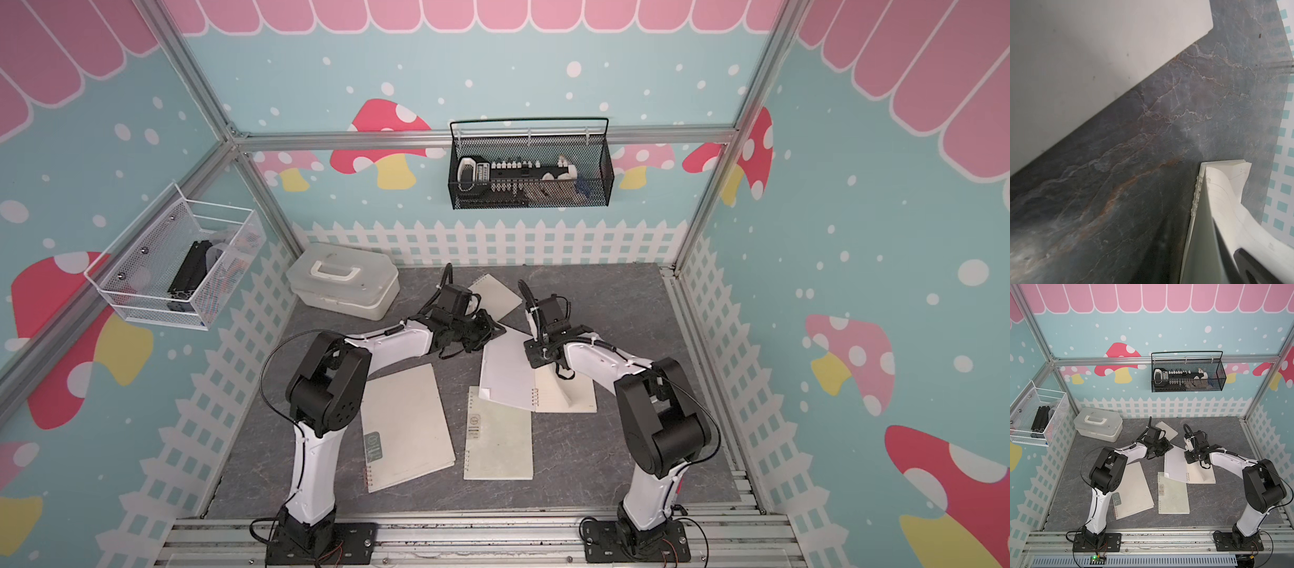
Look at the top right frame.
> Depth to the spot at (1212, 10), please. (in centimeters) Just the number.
15.1
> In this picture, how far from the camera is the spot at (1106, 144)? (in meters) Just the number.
0.113
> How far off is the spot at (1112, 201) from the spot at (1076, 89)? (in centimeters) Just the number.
7.3
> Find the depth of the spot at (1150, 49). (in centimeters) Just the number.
10.8
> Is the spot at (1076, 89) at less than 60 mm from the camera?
No
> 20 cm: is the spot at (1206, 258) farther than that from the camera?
No
